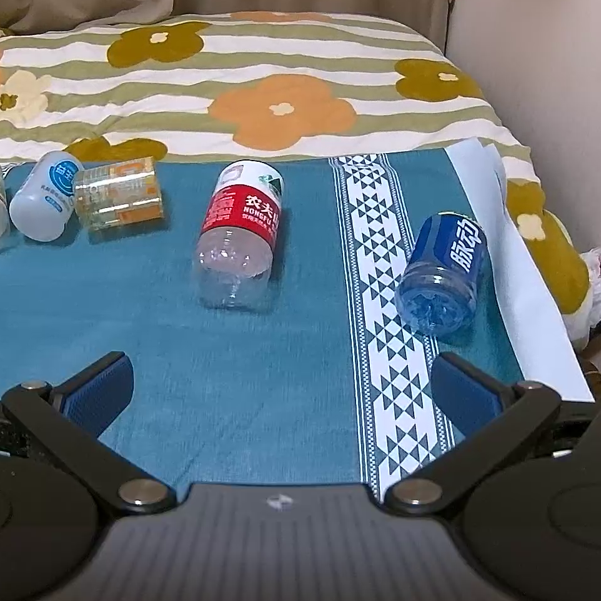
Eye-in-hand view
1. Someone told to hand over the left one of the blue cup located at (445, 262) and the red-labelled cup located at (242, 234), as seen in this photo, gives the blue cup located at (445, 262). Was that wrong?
Yes
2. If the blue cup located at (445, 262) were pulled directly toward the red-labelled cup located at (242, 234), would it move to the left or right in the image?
Left
